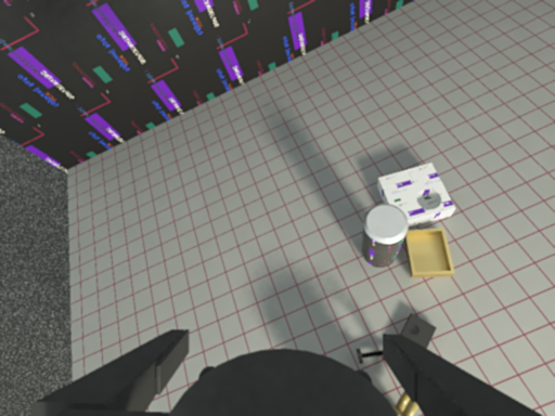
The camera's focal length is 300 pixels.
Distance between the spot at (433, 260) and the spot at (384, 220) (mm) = 153
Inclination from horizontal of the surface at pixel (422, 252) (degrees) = 0
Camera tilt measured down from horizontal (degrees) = 62
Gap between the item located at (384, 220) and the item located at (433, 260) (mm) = 14
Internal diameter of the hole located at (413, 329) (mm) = 14
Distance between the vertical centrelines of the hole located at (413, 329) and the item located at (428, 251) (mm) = 115
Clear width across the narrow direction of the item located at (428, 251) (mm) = 48
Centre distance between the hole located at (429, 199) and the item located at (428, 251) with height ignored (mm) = 82
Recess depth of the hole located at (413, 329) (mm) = 4
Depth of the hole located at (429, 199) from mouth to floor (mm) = 24
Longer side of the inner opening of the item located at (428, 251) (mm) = 62
